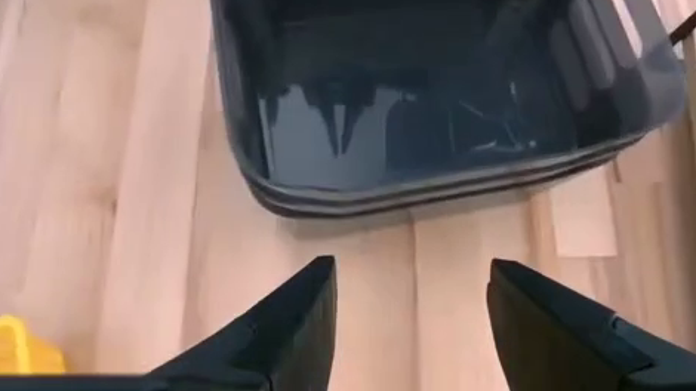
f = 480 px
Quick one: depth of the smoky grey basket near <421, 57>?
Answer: approx. 32.4 centimeters
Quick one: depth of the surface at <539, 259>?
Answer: approx. 30.5 centimeters
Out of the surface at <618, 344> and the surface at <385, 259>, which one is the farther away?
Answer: the surface at <385, 259>
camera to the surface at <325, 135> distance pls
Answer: approx. 31.5 centimeters
